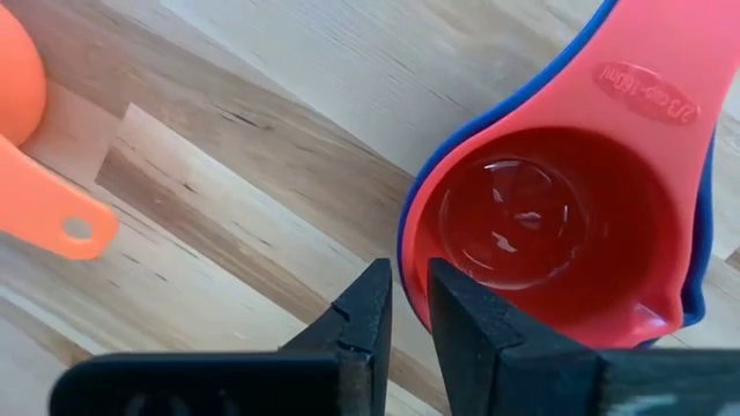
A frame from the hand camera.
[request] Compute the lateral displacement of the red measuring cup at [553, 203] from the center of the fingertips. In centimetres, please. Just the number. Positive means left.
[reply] -6
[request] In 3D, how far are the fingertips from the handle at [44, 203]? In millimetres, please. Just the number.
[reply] 138
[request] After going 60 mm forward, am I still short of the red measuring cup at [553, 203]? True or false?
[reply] False.
